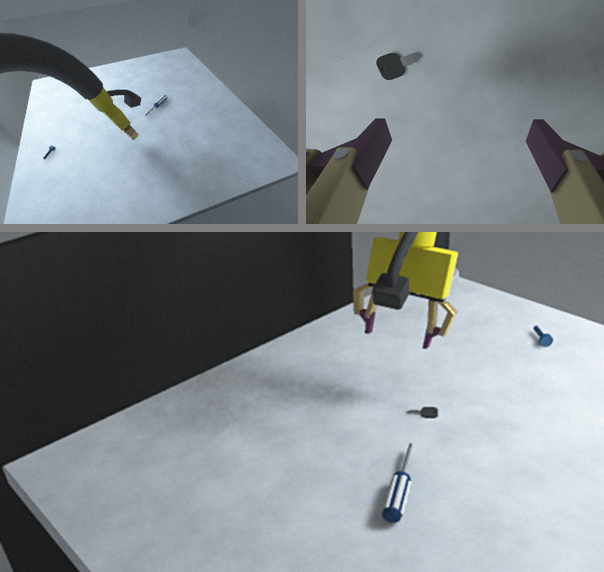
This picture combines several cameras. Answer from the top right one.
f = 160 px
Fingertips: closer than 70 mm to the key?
no
